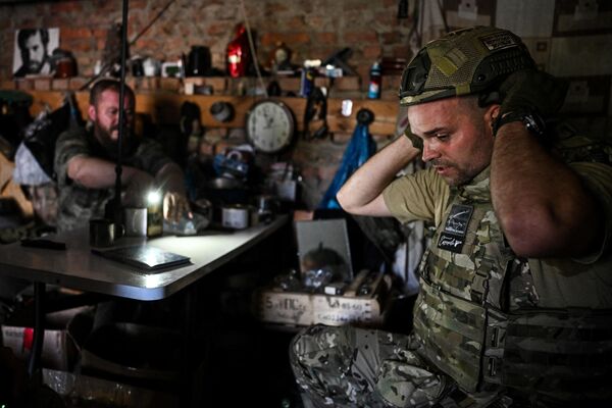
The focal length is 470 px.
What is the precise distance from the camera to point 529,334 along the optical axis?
51.8 inches

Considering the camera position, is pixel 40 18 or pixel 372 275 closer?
pixel 372 275

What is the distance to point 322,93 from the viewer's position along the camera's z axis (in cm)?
330

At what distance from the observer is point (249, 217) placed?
275 centimetres

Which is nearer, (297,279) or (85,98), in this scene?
(297,279)

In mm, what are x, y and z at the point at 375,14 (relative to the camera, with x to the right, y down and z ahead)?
(483, -1309, 3283)

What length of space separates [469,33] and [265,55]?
2.30 m

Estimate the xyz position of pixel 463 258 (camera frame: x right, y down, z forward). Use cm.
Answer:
(49, 17, 146)

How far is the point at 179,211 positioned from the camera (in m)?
2.49

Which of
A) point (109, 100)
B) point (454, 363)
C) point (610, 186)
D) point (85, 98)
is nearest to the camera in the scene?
point (610, 186)

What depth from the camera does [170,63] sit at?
3.64 m

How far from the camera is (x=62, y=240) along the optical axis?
7.08 feet

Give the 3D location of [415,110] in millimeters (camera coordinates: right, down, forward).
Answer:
(344, -293, 1487)

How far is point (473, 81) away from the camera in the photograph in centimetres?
137

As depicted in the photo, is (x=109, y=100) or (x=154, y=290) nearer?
(x=154, y=290)

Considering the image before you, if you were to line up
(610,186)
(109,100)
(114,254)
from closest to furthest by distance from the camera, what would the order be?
(610,186), (114,254), (109,100)

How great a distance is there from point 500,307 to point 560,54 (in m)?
1.64

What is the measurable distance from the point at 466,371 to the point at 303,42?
2.66 m

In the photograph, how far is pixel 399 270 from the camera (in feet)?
9.82

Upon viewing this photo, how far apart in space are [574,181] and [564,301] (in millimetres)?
379

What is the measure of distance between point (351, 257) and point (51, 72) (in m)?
2.99

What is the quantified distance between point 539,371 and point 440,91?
843 mm

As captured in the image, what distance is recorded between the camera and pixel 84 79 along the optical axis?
386 centimetres
